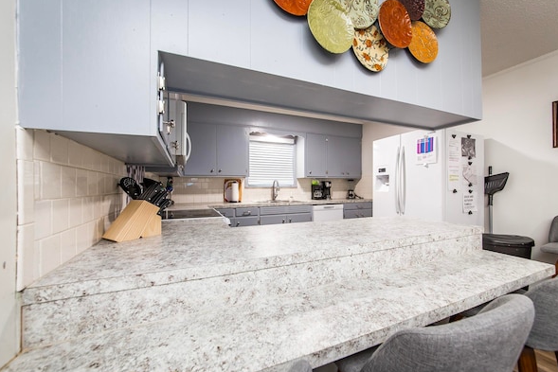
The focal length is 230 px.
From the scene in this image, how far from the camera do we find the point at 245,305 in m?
0.74

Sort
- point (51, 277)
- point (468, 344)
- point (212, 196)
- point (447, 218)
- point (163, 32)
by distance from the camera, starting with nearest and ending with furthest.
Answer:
point (468, 344) → point (51, 277) → point (163, 32) → point (447, 218) → point (212, 196)

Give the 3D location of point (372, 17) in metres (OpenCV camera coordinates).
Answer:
(0.46, -0.82, 1.13)

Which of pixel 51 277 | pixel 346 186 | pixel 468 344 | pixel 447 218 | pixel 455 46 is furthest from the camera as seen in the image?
pixel 346 186

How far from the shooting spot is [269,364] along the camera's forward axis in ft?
1.62

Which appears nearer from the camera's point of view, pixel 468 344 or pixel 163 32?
pixel 468 344

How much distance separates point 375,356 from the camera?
58cm

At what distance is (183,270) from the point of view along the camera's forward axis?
68 centimetres

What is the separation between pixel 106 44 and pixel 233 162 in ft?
9.59

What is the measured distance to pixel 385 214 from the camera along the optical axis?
3.15m

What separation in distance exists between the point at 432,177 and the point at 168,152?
265 centimetres

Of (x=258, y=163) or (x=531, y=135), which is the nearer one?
(x=531, y=135)

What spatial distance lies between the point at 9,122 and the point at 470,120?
85.1 inches

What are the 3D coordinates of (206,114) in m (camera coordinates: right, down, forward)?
(-1.06, -1.05, 3.42)

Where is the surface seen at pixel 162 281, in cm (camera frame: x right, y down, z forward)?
(-33, 27, 65)

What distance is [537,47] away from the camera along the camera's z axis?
243 centimetres

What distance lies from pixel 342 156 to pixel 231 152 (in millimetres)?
2082

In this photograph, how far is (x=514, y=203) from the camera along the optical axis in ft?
9.22

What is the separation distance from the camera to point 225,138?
3.54 metres

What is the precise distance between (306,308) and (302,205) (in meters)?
2.84

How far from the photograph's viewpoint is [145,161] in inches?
57.7

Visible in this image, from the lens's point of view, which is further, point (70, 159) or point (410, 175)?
point (410, 175)

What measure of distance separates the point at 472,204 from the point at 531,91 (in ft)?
4.87
